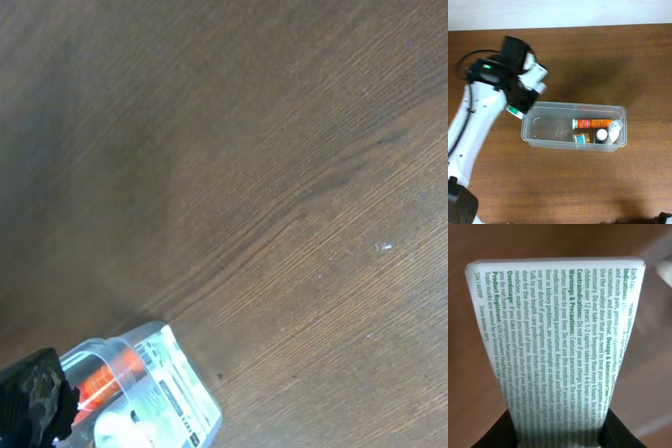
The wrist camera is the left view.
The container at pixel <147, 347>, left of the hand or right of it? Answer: left
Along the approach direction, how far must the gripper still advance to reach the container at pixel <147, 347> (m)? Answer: 0.180 m
